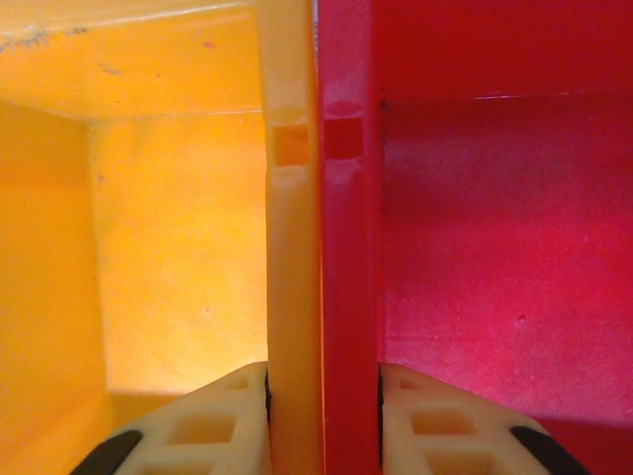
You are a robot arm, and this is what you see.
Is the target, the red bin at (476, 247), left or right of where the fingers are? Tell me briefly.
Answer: Should be right.
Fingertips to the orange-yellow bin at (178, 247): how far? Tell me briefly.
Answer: Around 10.0 centimetres to the orange-yellow bin at (178, 247).
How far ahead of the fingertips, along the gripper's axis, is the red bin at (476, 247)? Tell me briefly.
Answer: Still 5.8 centimetres.
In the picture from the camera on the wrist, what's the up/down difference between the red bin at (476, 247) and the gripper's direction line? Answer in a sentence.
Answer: Shift 0.7 centimetres up to line up.
